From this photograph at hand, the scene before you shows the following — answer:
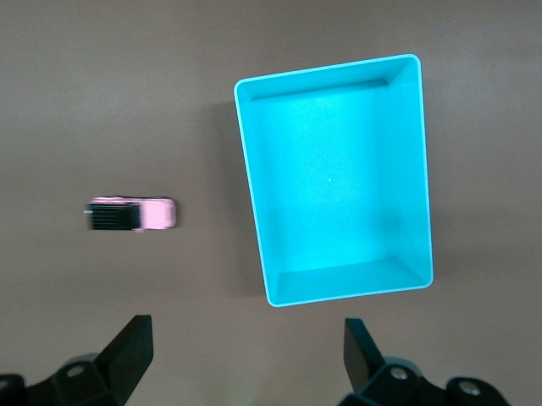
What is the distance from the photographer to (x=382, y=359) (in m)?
0.12

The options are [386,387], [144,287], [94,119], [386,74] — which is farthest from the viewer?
[144,287]

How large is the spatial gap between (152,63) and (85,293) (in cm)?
41.5

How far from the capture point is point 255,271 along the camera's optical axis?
0.57 metres

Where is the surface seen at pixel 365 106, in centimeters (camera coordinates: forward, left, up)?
(52.1, -14.7, 15.7)

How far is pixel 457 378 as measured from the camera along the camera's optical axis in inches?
3.92

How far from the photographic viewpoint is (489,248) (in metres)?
0.56

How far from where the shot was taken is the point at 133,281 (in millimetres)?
575

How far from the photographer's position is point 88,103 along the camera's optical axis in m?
0.52

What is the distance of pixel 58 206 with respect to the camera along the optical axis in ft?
1.81

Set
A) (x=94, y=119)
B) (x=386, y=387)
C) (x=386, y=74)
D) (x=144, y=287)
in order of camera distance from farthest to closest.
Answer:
(x=144, y=287) > (x=94, y=119) > (x=386, y=74) > (x=386, y=387)

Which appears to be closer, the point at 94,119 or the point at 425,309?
the point at 94,119

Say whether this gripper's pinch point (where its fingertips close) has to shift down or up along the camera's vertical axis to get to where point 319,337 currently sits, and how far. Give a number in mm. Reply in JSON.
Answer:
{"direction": "down", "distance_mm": 181}

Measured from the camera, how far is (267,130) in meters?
0.53

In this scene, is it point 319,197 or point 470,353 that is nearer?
point 319,197

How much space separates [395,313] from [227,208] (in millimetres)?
350

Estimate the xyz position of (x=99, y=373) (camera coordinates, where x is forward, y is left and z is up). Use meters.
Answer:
(0.110, 0.059, -0.057)

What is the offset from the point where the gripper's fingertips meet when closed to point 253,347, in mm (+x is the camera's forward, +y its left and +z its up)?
(432, 25, -201)

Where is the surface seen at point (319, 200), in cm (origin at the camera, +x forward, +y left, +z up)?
(54.9, -7.8, 0.6)

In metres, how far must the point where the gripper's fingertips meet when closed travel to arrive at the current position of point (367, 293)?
0.35

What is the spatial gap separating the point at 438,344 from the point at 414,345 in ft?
0.14

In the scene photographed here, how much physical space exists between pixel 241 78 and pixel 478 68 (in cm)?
37.1

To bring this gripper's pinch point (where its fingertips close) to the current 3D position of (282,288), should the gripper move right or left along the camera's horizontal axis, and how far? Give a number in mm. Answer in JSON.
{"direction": "right", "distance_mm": 25}

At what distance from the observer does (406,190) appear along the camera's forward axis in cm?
50.0

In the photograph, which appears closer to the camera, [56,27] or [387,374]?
[387,374]

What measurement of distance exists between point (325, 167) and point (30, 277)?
1.807ft

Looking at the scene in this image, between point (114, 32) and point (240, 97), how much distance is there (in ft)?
0.80
